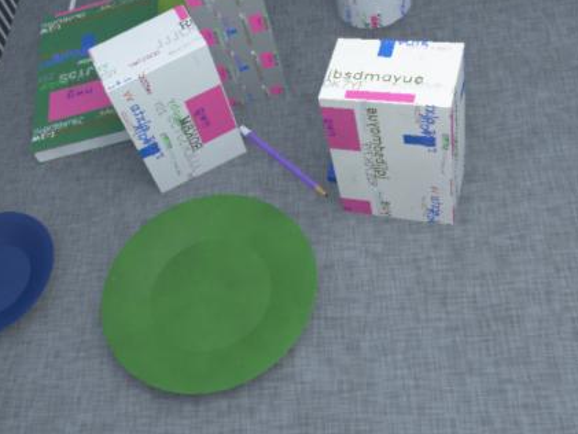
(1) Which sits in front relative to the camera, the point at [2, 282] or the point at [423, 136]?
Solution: the point at [423, 136]
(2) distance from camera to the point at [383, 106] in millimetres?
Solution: 572 millimetres
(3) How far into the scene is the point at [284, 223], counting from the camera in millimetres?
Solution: 699 millimetres
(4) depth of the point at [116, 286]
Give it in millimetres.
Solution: 696 millimetres
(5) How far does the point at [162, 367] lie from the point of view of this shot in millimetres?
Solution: 643 millimetres
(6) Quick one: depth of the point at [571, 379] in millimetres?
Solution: 590 millimetres
